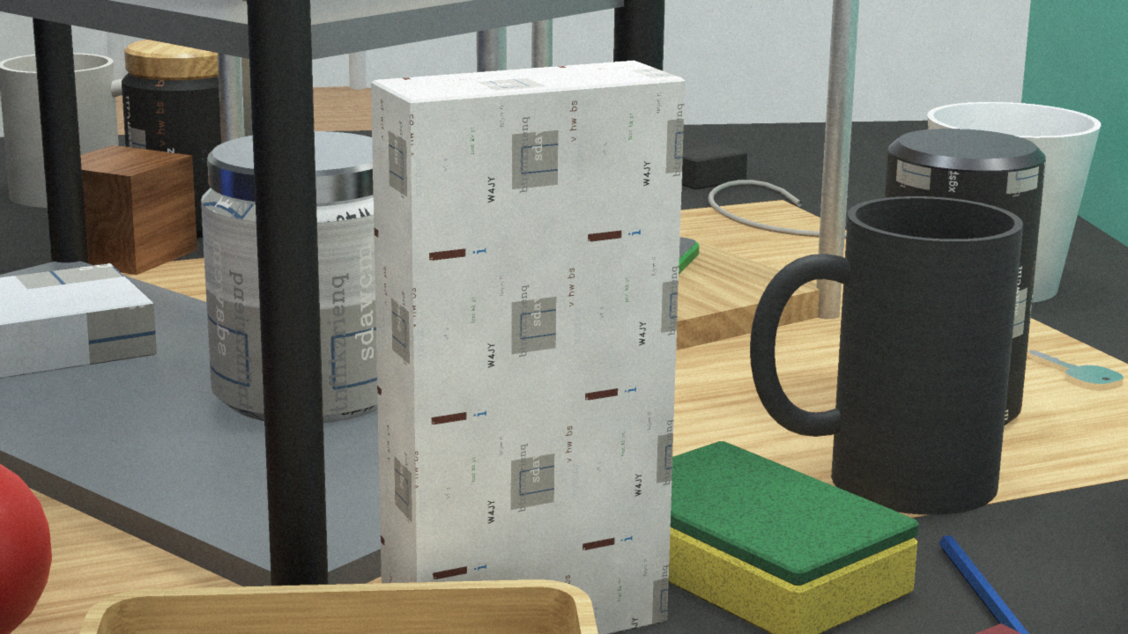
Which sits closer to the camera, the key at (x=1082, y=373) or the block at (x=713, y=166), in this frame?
The key
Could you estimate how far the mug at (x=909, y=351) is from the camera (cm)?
~69.2 centimeters
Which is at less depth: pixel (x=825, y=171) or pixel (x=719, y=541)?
Pixel (x=719, y=541)
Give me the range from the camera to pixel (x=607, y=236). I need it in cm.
~57.0 centimeters
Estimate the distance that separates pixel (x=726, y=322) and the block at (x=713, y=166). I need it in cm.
~31.1 centimeters
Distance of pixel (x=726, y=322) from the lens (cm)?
~90.6 centimeters
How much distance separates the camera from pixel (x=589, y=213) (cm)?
~56.5 centimeters
